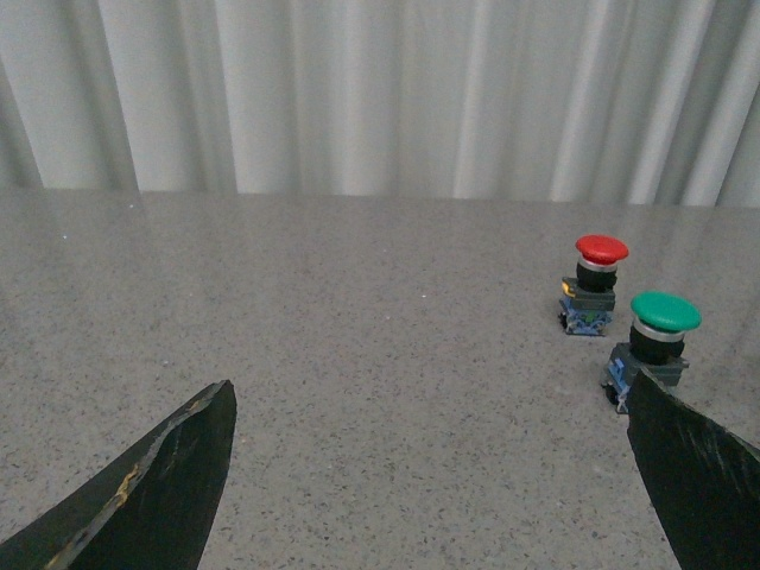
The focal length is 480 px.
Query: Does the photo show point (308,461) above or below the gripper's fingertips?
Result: Below.
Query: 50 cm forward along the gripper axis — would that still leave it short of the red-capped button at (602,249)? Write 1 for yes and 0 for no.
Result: 0
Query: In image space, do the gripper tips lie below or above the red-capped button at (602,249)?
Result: Below.
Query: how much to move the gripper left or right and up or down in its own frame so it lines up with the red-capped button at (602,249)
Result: 15.9 cm to the right, 8.0 cm down.
